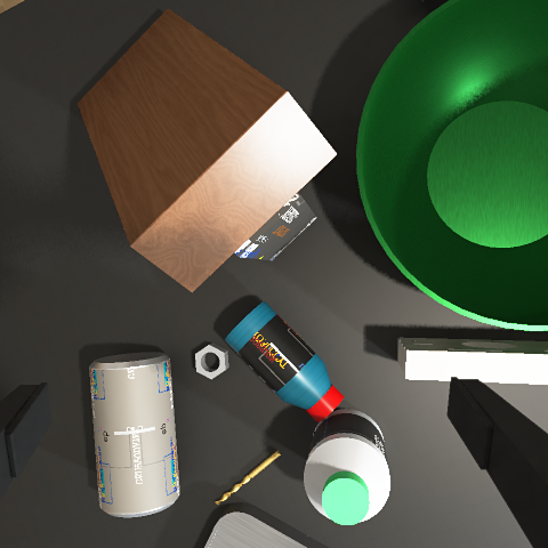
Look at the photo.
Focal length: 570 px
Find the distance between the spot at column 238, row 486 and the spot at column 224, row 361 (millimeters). 111 mm
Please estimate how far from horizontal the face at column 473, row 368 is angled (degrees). 0°
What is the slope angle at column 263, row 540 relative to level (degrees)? 0°
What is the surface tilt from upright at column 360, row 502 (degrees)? 90°
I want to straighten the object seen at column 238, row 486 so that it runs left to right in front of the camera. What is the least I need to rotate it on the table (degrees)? 41°
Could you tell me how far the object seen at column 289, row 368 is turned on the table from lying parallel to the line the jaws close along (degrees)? 46°
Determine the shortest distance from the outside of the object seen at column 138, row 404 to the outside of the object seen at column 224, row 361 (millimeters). 21 mm
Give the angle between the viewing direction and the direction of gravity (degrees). 8°
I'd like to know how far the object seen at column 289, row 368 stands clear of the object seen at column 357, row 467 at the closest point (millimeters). 4 mm
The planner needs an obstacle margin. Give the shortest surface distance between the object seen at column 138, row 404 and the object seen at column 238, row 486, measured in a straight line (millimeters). 34 mm
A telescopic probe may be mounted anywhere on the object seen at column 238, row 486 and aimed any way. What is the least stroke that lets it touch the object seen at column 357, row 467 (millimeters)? 28 mm
